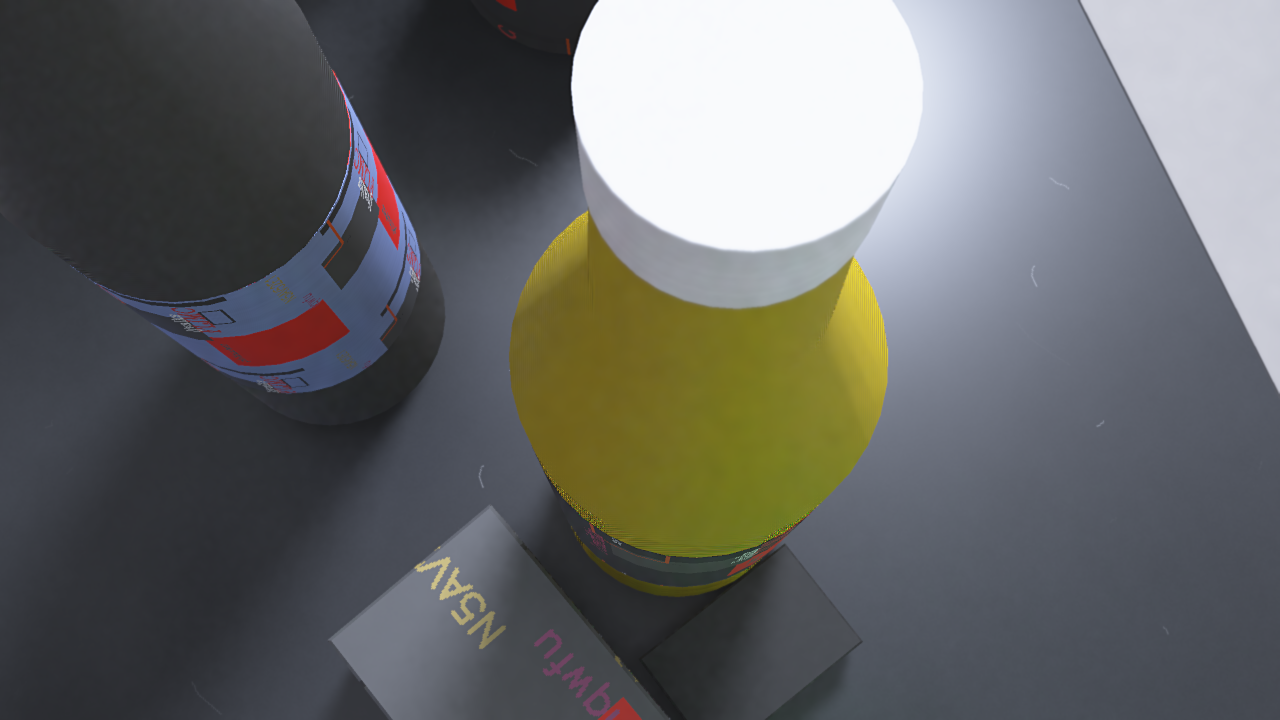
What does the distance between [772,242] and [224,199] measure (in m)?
0.12

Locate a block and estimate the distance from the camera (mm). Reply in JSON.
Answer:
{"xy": [752, 645], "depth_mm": 302}

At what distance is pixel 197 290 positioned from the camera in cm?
21.8

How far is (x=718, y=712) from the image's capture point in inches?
11.76

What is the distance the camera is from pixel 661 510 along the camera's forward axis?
181 millimetres

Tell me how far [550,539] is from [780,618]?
0.06 m

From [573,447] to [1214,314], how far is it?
0.23m

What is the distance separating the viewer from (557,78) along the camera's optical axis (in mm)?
359

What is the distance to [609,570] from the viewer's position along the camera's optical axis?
0.31 m

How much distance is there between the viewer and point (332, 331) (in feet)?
0.87

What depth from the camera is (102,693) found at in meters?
0.32

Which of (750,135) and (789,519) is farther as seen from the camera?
(789,519)

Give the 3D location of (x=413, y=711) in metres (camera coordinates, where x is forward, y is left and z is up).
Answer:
(0.279, 0.051, -0.079)

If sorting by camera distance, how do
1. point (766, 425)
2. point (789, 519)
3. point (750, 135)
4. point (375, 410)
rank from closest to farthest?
point (750, 135) → point (766, 425) → point (789, 519) → point (375, 410)

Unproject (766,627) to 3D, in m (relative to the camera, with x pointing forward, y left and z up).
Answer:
(0.303, -0.031, -0.065)

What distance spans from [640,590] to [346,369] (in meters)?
0.10

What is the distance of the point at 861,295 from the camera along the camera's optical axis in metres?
0.18

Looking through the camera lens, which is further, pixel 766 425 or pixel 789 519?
pixel 789 519
